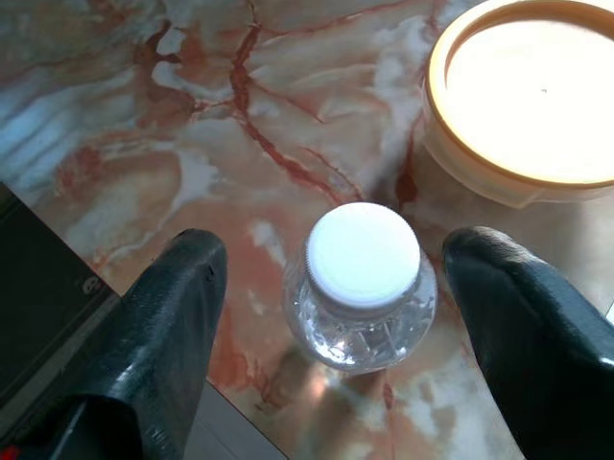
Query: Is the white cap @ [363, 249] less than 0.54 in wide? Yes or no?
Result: no
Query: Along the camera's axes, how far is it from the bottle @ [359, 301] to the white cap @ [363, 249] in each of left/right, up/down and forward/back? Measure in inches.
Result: 0.1 to the right / 0.5 up / 0.2 forward
